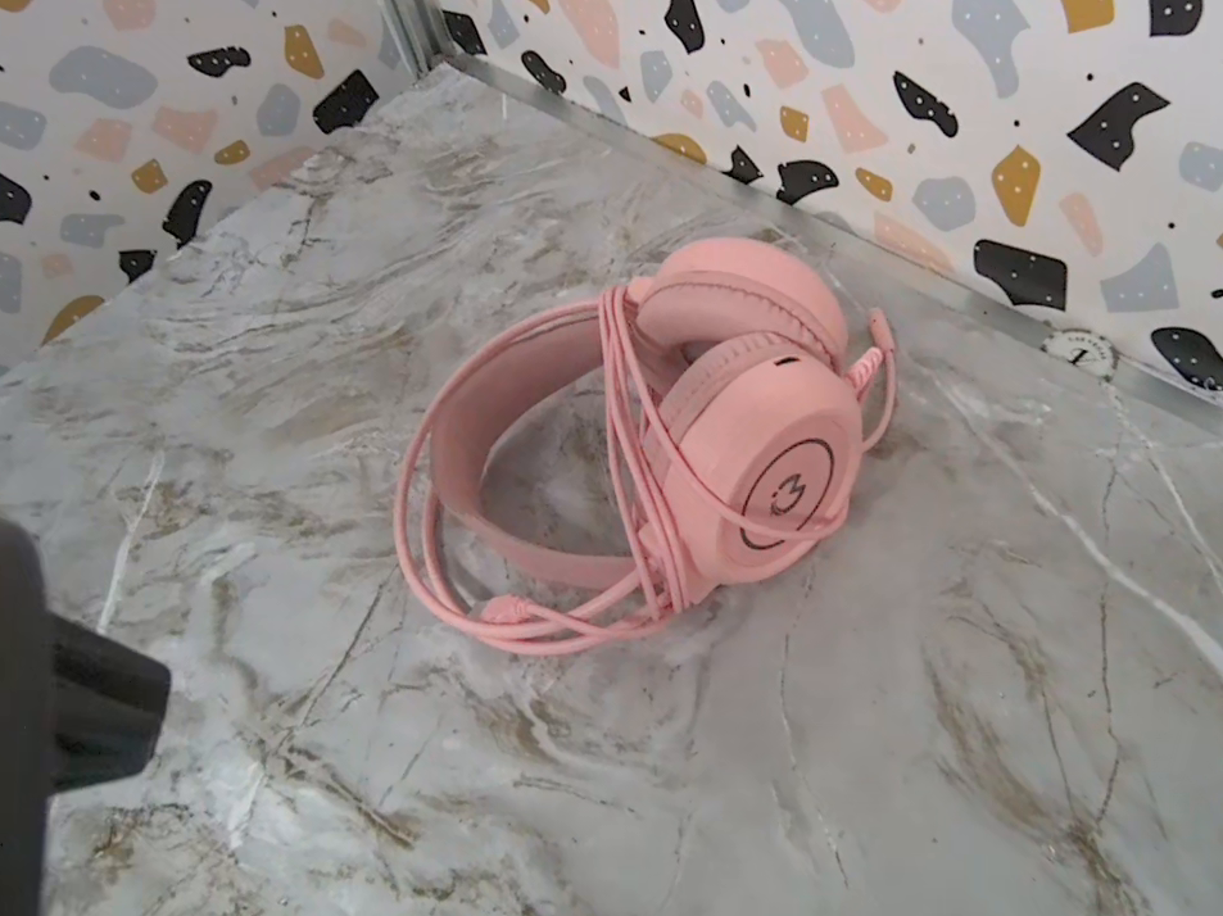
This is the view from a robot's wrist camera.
What would the pink headphones measure tip to tip? Report lengths in cm. Answer in JSON.
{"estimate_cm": 27.9}
How far is the pink headphones from where the picture was taken? Report lengths in cm. Answer in JSON.
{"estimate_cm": 33.2}
